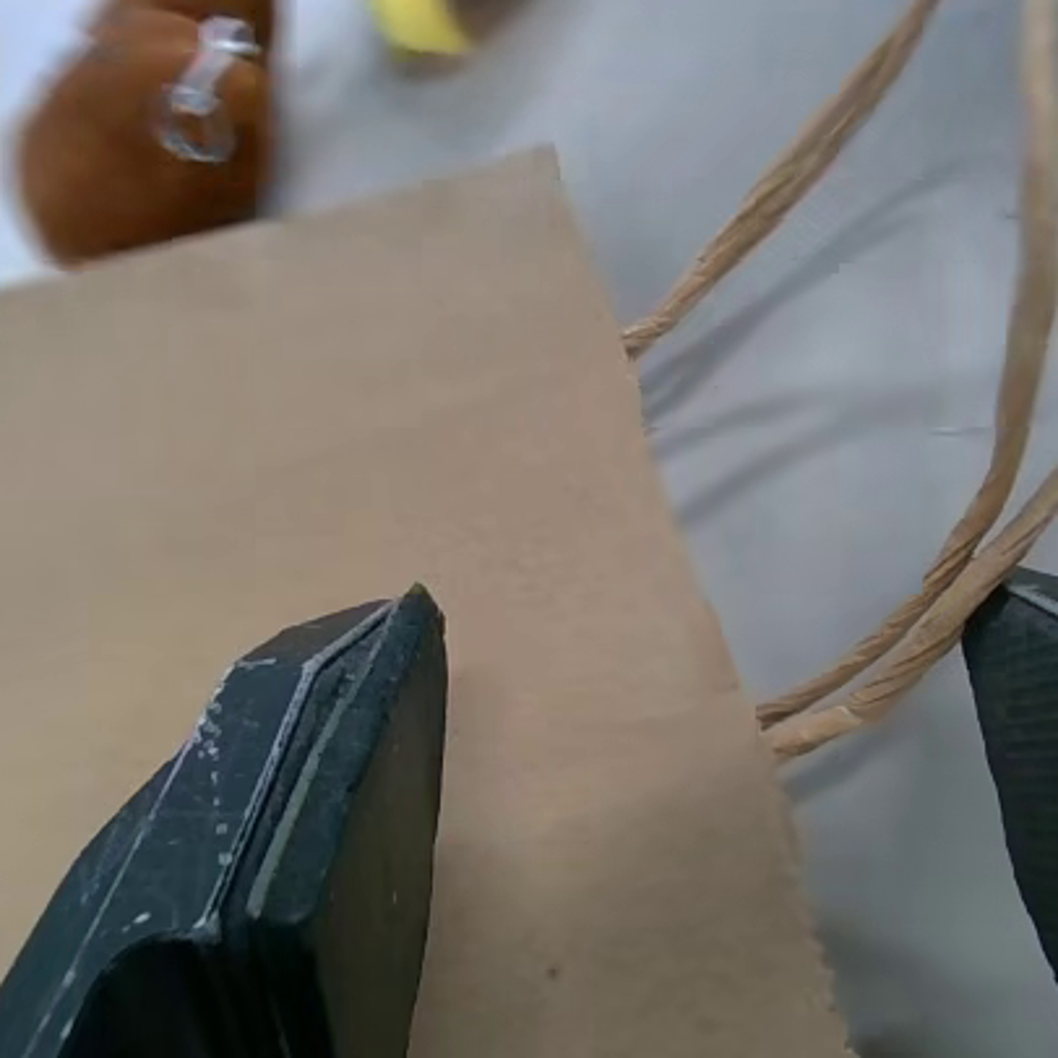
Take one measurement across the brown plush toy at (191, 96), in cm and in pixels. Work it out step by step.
Actual span ≈ 4.9 cm
Endpoints: (48, 91), (269, 100)
Span in the image = sqrt((269 - 48)^2 + (100 - 91)^2) = 221 px
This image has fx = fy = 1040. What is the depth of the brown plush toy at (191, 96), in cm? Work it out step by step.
Depth = focal length * actual span / span in the image = 1040 * 4.9 / 221 = 23.1 cm
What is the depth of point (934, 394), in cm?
13.9
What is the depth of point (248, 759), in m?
0.067
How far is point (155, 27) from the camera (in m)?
0.241
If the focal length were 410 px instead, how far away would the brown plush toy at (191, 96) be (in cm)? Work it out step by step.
Depth = focal length * actual span / span in the image = 410 * 4.9 / 221 = 9.1 cm
